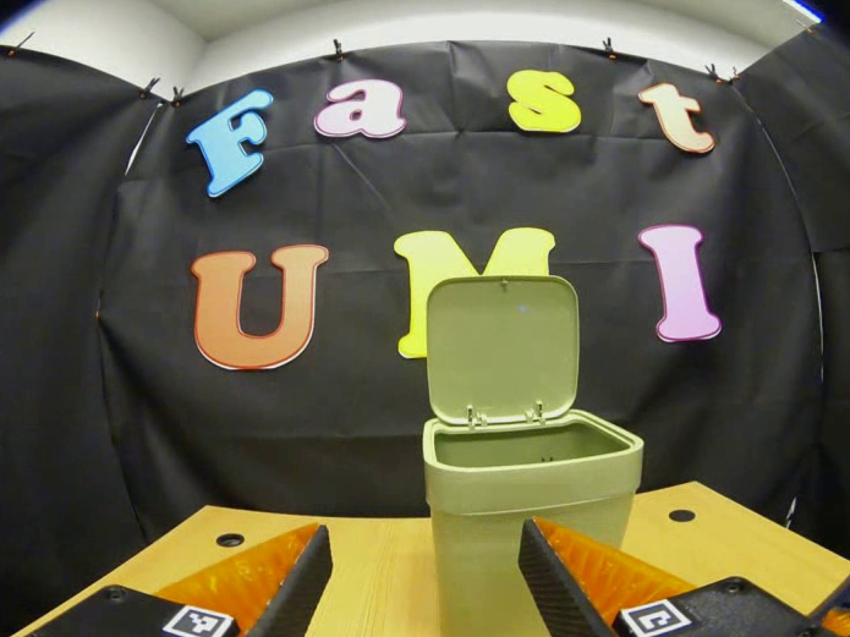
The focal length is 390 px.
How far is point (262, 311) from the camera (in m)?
0.729
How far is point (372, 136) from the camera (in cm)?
73.3
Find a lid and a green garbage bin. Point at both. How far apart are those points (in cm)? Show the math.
Lid: pixel (500, 318), depth ≈ 42.6 cm
Green garbage bin: pixel (565, 483), depth ≈ 26.6 cm
Offset in the image plane ≈ 16.1 cm
Depth offset = 42.6 - 26.6 = 16.0 cm
Distance = sqrt(offset in the image plane^2 + depth offset^2) = sqrt(16.1^2 + 16.0^2) = 22.7 cm
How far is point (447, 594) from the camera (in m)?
0.290
